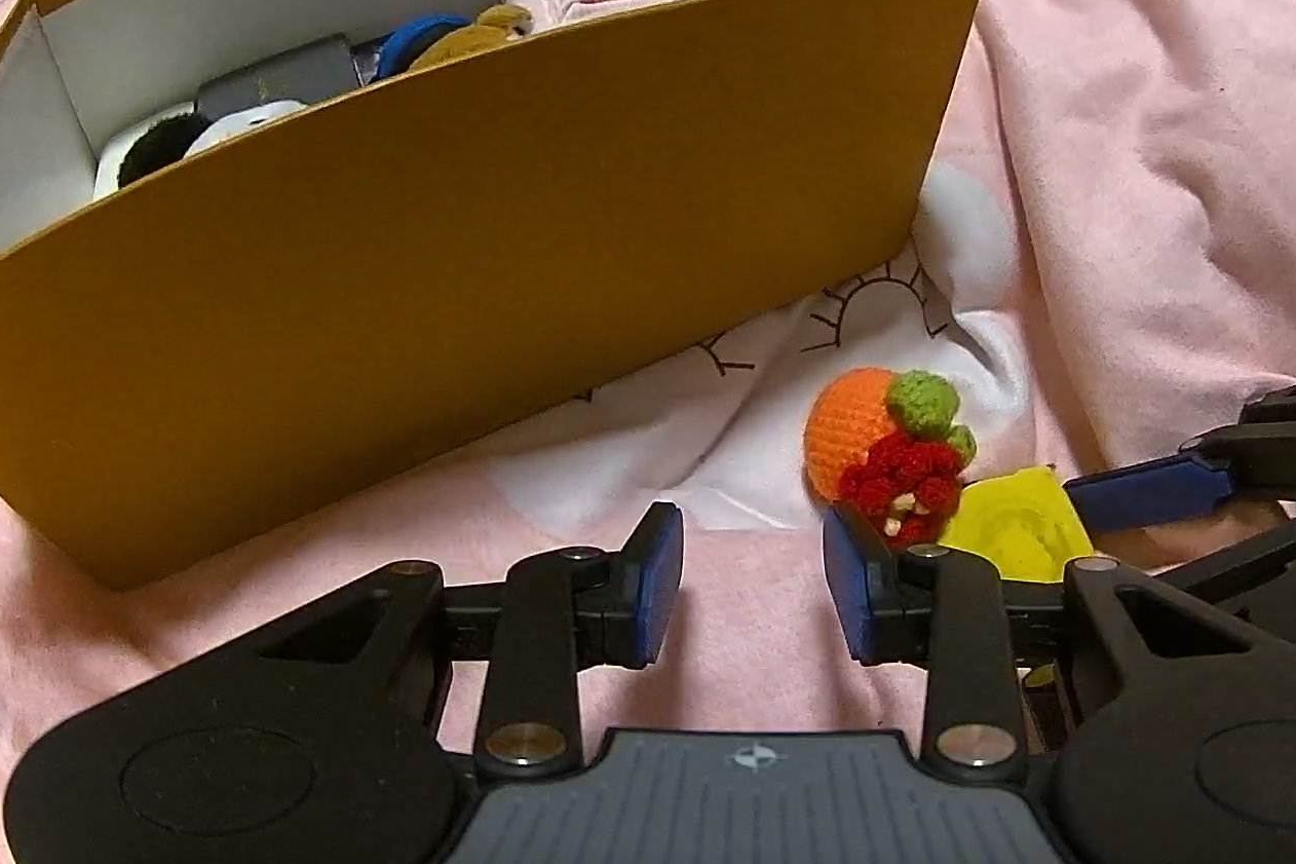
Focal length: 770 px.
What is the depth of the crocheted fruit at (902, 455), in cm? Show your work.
Real span ≈ 4.4 cm
Endpoints: (807, 424), (960, 474)
Span in pixels = √((960 - 807)² + (474 - 424)²) = 161 px
Depth = focal length × real span / span in pixels = 770 × 4.4 / 161 = 21.0 cm
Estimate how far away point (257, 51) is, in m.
0.27
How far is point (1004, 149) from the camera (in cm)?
25.5
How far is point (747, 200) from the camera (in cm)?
20.7
